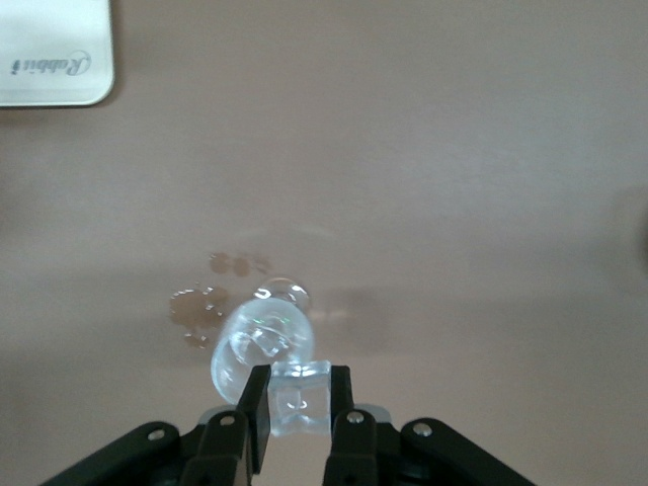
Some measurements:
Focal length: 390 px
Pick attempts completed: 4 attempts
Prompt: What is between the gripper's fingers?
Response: A clear, cube-shaped block is between the gripper's fingers.

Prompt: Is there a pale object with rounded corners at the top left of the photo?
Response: Yes, a pale object with a rounded corner is partly in view at the top left.

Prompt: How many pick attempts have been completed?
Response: 4 attempts have been completed.

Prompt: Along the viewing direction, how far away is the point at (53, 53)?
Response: around 43.8cm

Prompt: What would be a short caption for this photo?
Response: Robot gripper with clear, icy-looking pieces

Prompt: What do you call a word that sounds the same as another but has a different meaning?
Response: A word like that is called a homophone.

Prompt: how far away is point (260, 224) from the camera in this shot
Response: around 45.9cm

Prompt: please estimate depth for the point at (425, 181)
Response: around 45.8cm

